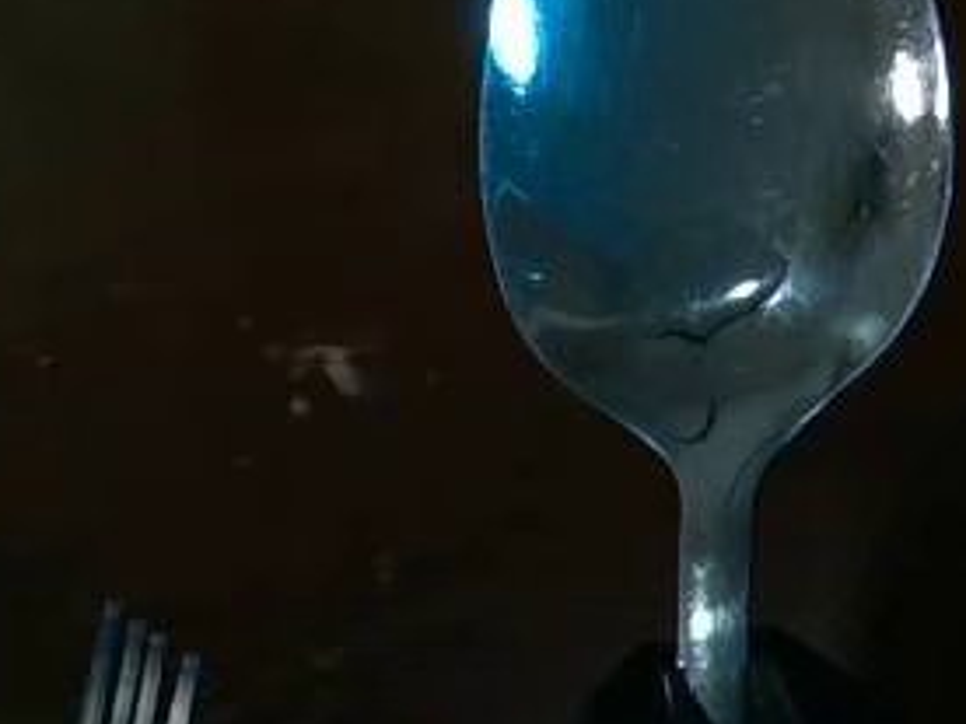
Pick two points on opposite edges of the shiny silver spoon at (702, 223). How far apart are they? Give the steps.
Real size ≈ 4.0 cm
Edges: (488, 223), (943, 223)
Apparent size = 943 - 488 = 455 px
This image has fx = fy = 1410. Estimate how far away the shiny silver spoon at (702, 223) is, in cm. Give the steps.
Distance = focal length * real size / apparent size = 1410 * 4.0 / 455 = 12.4 cm
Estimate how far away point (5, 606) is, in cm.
19.0
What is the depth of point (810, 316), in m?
0.12
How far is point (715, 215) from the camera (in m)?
0.12
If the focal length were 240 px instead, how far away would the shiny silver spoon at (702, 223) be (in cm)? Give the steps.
Distance = focal length * real size / apparent size = 240 * 4.0 / 455 = 2.1 cm
